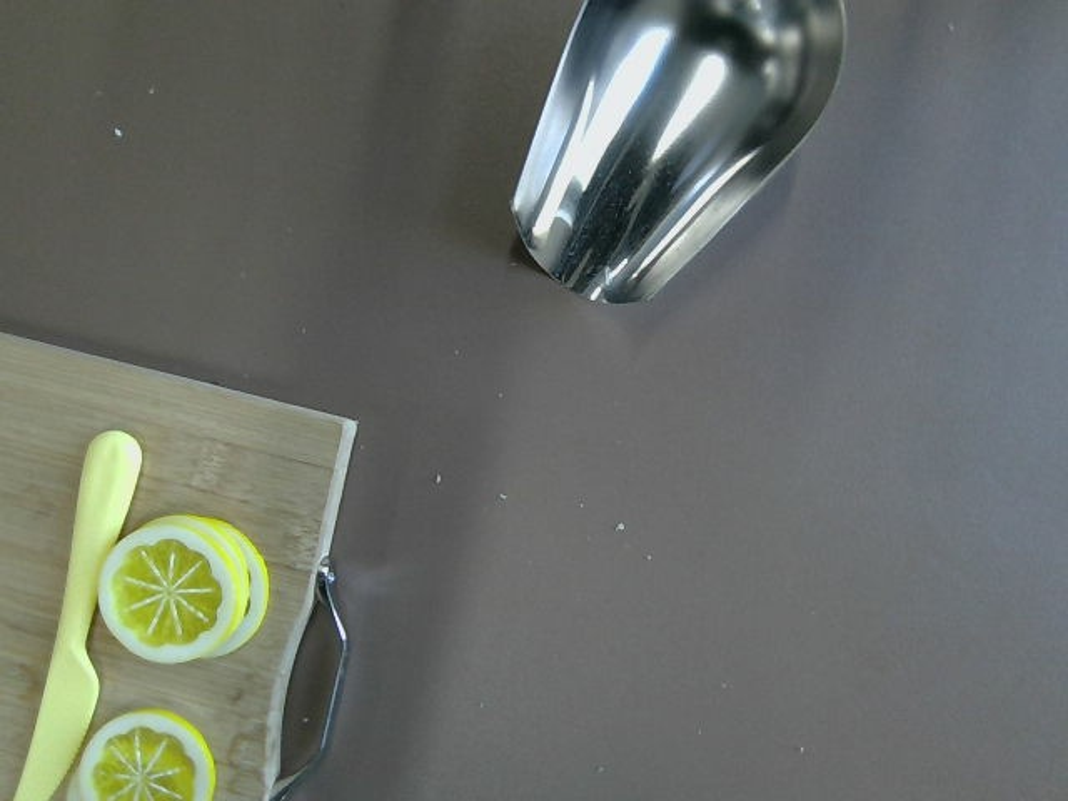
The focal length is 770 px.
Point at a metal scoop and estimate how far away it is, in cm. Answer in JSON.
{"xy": [680, 100], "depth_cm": 30.1}
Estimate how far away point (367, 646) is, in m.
0.34
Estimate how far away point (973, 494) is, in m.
0.32
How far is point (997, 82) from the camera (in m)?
0.32
